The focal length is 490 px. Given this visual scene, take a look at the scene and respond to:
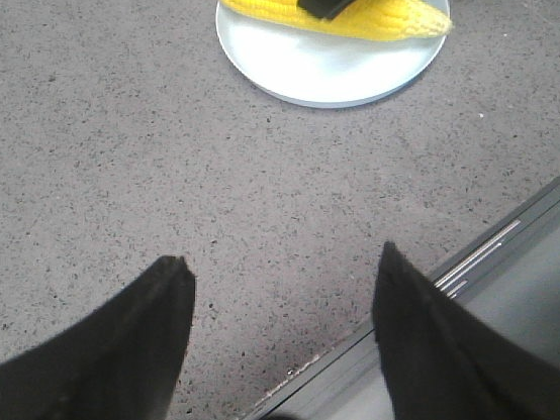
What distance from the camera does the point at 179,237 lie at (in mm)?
333

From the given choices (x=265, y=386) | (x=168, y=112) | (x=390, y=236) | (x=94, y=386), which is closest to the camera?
(x=94, y=386)

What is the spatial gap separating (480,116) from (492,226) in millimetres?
86

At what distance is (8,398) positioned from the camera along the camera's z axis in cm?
6.6

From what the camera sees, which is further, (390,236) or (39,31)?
(39,31)

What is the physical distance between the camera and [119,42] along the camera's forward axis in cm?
41.2

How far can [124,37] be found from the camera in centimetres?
41.5

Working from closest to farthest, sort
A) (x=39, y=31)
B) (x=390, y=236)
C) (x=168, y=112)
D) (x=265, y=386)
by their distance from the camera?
(x=265, y=386) → (x=390, y=236) → (x=168, y=112) → (x=39, y=31)

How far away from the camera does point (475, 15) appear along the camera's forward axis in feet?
1.307

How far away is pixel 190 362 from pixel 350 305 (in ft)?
0.329

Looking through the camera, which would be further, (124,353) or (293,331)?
(293,331)

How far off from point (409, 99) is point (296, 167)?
0.334 ft

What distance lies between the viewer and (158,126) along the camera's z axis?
0.373 metres

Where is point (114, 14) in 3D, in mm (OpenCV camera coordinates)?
(-145, -171, 428)

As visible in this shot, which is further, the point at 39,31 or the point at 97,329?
the point at 39,31

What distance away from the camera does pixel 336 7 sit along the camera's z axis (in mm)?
325

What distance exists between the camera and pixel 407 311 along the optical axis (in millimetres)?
103

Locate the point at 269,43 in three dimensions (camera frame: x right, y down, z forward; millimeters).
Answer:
(-9, -135, 395)

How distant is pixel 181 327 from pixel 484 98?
322 millimetres

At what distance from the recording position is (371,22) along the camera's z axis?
1.169 feet

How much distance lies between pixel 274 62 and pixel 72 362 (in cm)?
34.2

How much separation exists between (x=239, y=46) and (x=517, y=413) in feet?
1.197

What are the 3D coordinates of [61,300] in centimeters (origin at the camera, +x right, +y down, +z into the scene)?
(-13.8, 5.7, 32.0)
